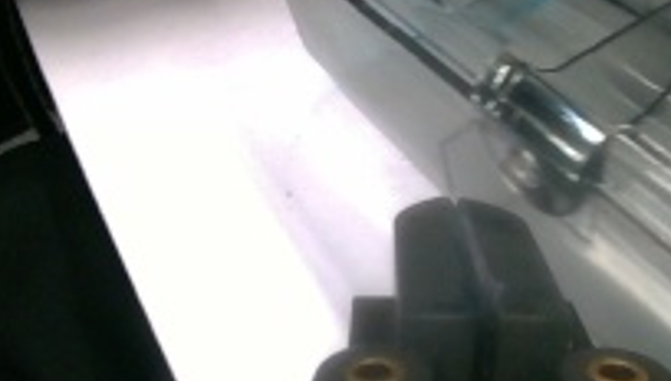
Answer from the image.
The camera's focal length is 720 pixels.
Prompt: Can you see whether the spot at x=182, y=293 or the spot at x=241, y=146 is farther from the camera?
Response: Of the two, the spot at x=182, y=293 and the spot at x=241, y=146, the farther is the spot at x=241, y=146.

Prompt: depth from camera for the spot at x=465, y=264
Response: The distance between the lens and the spot at x=465, y=264 is 3.5 inches.

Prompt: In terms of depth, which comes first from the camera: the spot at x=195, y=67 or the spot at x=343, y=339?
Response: In the depth comparison of the spot at x=195, y=67 and the spot at x=343, y=339, the closer one is the spot at x=343, y=339.

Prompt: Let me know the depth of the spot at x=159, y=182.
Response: The estimated depth of the spot at x=159, y=182 from the camera is 6.9 inches.

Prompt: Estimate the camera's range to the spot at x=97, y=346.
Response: The estimated depth of the spot at x=97, y=346 from the camera is 9.5 inches.

